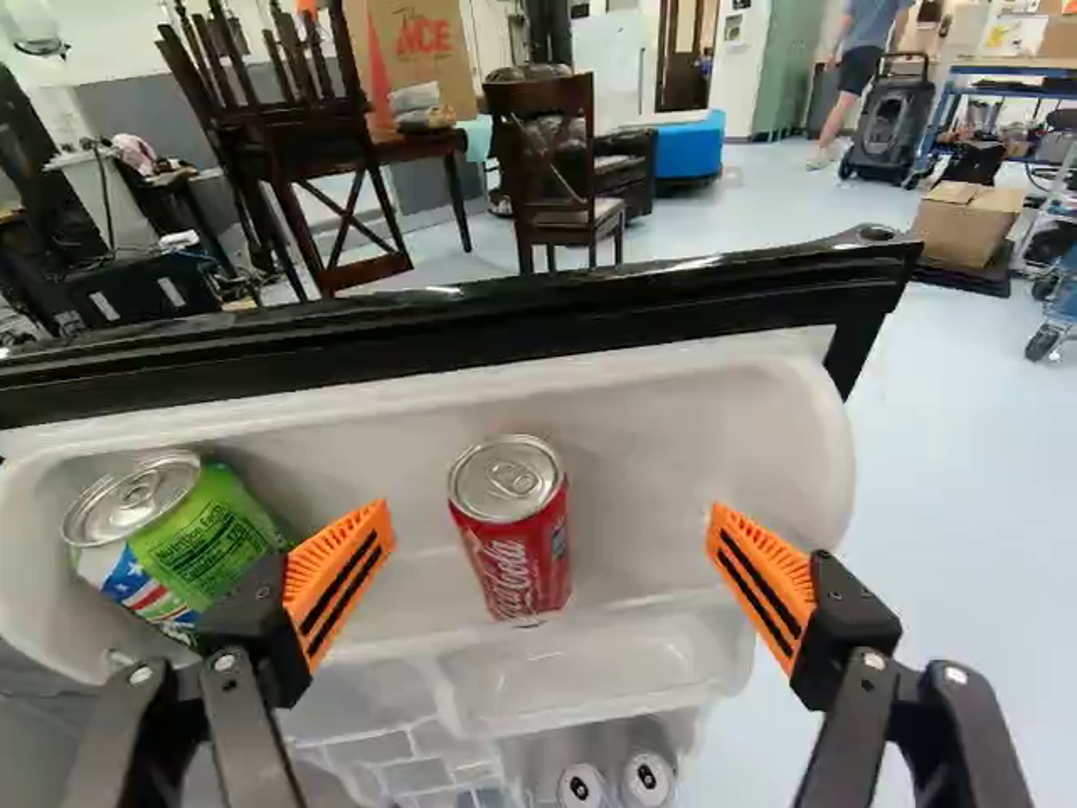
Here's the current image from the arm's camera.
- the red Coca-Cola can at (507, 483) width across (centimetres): 4.8
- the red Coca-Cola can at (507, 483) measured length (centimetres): 10.0
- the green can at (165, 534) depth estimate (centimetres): 16.0
